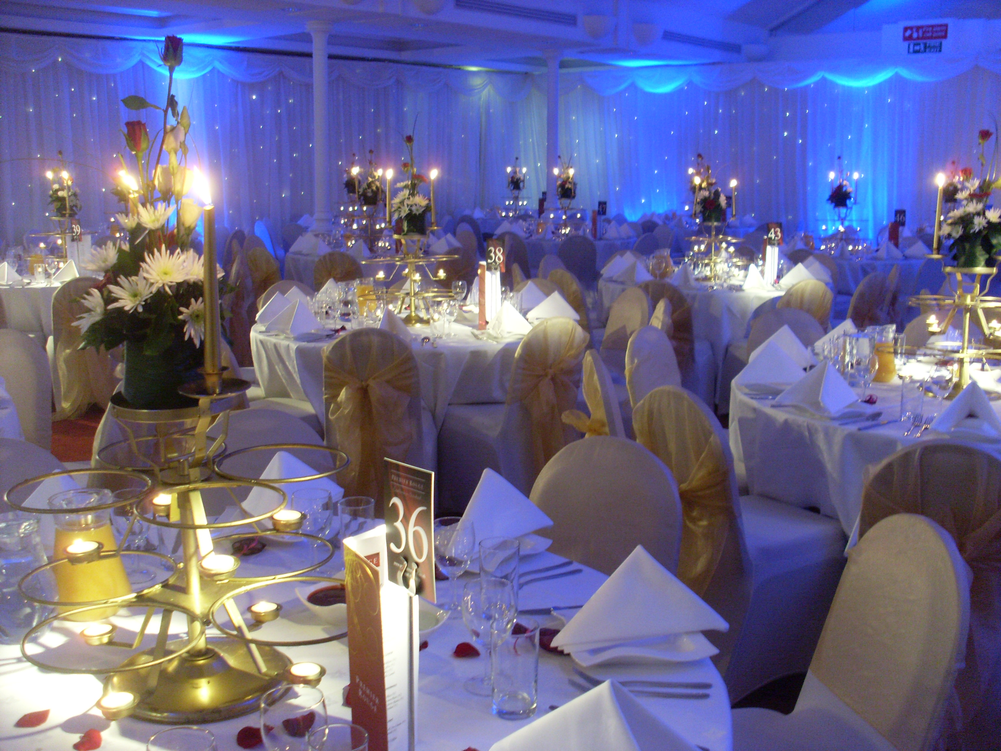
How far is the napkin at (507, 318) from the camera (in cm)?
537.4
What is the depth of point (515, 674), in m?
1.577
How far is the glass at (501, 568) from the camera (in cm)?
197.1
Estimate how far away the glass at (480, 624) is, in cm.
174.2
